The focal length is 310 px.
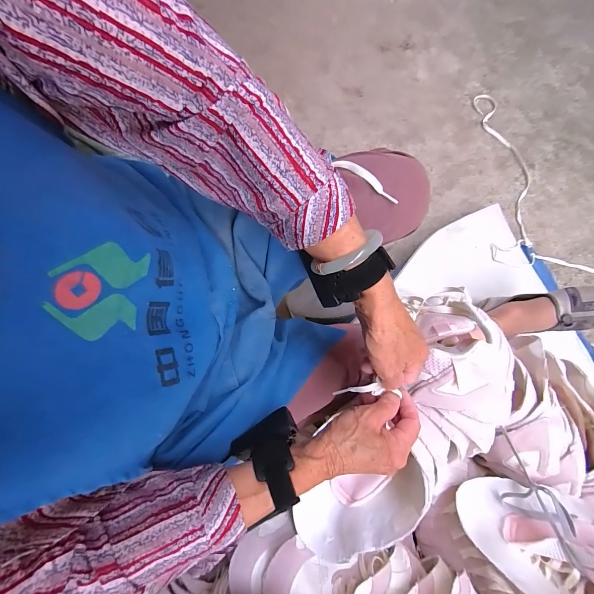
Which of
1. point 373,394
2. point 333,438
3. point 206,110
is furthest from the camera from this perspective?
point 373,394

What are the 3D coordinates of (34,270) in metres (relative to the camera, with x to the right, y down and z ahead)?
(-0.142, -0.014, 0.167)

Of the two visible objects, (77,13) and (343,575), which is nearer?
(77,13)

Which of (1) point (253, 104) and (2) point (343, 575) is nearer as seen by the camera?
(1) point (253, 104)

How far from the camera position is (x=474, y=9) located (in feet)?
3.134

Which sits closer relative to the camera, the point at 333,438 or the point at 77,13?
the point at 77,13

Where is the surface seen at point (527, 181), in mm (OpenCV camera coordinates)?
(618, -306, 822)

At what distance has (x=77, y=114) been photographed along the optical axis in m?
0.222

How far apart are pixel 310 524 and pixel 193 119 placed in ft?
1.718

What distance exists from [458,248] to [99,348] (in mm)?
755

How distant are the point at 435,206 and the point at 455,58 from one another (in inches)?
19.76

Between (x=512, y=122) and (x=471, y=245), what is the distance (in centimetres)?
42.6

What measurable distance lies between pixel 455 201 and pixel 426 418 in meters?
0.649

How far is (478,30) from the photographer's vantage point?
96.8 centimetres

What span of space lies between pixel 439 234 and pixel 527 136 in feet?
1.515

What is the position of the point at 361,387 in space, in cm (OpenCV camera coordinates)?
(7.1, 10.1, 33.2)

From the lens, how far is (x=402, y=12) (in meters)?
0.991

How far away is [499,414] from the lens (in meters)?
0.364

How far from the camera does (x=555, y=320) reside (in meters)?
0.578

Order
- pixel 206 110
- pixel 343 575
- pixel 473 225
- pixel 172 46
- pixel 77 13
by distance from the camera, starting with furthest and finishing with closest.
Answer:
pixel 473 225, pixel 343 575, pixel 206 110, pixel 172 46, pixel 77 13

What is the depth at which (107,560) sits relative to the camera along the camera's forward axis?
0.212 meters

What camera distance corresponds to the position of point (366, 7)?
3.228 ft

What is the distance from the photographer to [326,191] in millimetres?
226
